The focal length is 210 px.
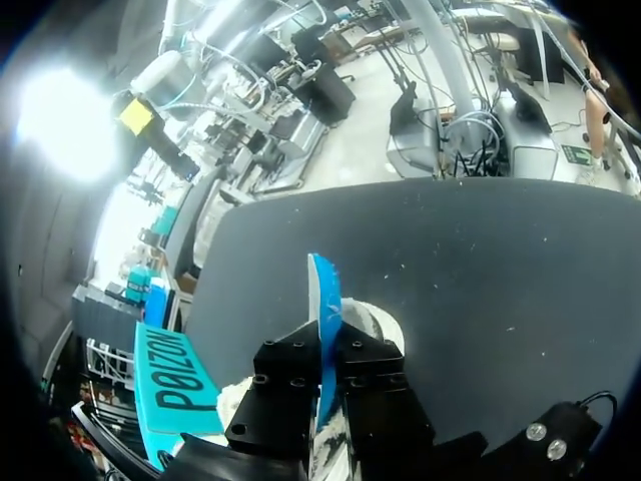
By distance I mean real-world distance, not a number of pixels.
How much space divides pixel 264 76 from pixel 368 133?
3.766 ft

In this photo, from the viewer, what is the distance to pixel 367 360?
0.241ft

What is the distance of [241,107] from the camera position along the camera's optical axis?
4.927 ft

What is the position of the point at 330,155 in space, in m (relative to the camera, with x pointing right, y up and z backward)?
(0.028, 0.785, -1.707)

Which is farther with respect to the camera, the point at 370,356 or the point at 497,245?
the point at 497,245

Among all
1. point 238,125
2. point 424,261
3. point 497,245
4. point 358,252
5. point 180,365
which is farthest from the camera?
point 238,125

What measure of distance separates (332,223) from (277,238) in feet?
0.347

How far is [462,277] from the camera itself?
0.470 ft

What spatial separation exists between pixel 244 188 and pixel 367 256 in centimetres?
277.1

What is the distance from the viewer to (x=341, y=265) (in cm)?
22.7

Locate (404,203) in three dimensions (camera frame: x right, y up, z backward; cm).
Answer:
(8.0, 4.4, -20.5)

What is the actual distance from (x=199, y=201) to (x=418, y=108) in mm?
1276

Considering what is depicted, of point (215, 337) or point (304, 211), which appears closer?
point (304, 211)

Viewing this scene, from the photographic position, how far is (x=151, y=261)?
12.935 ft

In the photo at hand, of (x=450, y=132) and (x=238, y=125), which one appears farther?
(x=238, y=125)

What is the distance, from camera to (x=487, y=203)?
147 mm

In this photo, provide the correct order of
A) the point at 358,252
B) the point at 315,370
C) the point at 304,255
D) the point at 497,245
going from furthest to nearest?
the point at 304,255 > the point at 358,252 > the point at 497,245 > the point at 315,370

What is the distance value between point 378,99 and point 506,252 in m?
2.127

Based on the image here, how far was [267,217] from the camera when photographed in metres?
0.374

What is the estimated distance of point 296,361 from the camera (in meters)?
0.073

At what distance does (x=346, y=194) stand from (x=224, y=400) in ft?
0.845

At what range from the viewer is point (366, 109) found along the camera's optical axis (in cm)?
168.7

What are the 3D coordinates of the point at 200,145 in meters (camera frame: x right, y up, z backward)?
(-2.125, 1.707, -2.813)
